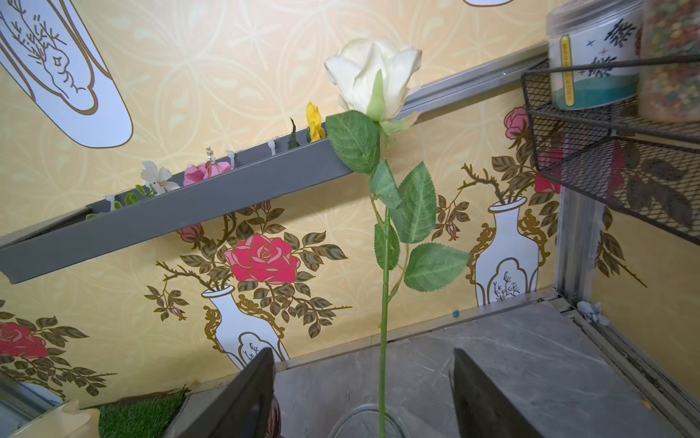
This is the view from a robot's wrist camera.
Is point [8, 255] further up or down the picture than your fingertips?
Up.
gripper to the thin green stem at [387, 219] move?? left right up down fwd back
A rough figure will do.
Right by 2 cm, up by 0 cm, forward by 11 cm.
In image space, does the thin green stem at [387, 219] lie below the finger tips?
No.
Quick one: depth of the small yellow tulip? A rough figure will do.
Approximately 26 cm.
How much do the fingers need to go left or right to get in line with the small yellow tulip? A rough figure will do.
Left by 5 cm.
